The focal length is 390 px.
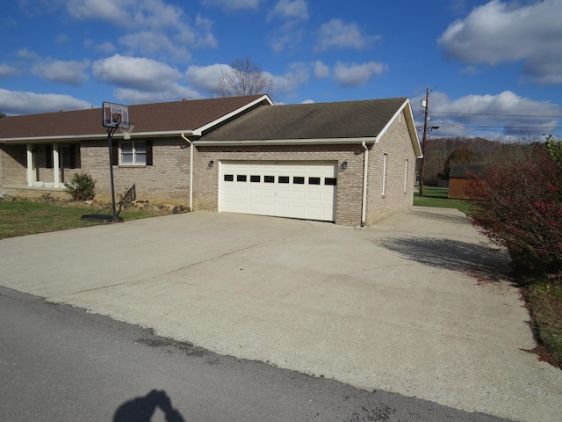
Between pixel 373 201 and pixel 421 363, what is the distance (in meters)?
10.3

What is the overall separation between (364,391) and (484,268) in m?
5.87

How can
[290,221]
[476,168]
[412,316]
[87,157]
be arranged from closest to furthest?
1. [412,316]
2. [290,221]
3. [87,157]
4. [476,168]

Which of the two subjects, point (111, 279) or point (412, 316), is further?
point (111, 279)

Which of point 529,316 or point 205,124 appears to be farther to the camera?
point 205,124

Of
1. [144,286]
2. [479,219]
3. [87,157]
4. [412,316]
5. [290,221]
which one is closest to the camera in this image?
[412,316]

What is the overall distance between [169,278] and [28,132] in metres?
20.9

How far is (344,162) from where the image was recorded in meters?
13.2

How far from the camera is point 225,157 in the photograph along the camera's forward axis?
50.9ft

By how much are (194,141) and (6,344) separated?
12498 millimetres

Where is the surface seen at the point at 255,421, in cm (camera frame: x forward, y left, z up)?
(293, 19, -157)

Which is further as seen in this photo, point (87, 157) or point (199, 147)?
point (87, 157)

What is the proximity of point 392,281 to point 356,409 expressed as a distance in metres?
3.90

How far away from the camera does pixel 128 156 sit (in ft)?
58.4

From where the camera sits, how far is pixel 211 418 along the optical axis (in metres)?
2.95

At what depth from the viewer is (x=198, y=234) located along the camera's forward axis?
11.1 m

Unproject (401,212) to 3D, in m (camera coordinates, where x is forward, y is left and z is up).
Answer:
(19.55, -6.01, -0.07)

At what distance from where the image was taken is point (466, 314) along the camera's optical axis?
17.4ft

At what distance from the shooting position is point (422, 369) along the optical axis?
12.3 feet

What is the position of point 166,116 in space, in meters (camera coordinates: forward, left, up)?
(18.97, 5.54, 4.56)

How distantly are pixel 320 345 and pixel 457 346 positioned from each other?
149cm

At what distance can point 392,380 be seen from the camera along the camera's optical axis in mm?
3541

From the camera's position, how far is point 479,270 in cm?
789
